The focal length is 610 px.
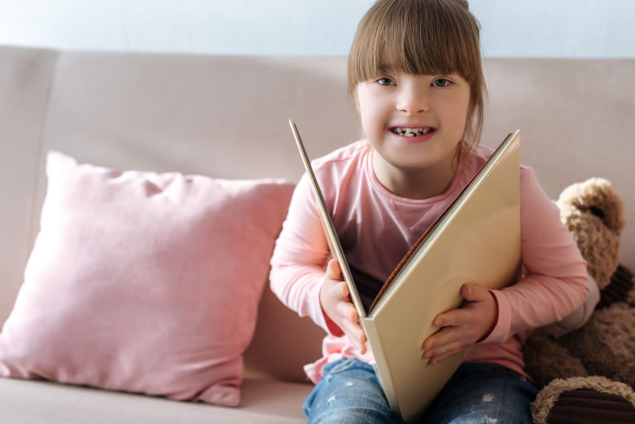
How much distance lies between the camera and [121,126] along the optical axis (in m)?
1.27

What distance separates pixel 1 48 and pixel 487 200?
3.69ft

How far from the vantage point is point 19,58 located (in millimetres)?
1312

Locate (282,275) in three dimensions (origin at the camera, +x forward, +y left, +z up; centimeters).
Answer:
(97, 5, -10)

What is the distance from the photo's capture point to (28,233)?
4.14ft

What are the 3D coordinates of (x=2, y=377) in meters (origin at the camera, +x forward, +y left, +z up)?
(1.07, 0.55, -0.29)

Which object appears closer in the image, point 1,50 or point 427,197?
point 427,197

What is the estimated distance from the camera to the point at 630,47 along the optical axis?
4.05ft

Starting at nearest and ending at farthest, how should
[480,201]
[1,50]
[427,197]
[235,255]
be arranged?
[480,201] < [427,197] < [235,255] < [1,50]

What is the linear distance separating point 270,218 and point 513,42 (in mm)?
637

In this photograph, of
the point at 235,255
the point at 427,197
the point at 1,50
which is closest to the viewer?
the point at 427,197

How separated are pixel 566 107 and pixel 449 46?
44 cm

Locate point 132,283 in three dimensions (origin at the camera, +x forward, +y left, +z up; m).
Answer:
(1.04, 0.31, -0.12)

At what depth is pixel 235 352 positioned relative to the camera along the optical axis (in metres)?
1.07

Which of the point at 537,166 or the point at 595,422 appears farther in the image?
the point at 537,166

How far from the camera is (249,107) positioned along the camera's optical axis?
1.22 metres

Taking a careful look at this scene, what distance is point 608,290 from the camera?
3.21 ft

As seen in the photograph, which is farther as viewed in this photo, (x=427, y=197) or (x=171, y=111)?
(x=171, y=111)

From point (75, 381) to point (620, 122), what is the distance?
40.9 inches

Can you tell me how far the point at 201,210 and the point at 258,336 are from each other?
0.27m

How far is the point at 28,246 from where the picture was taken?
1.26 meters

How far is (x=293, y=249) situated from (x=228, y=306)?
176 mm

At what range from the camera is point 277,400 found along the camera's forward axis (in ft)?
3.43
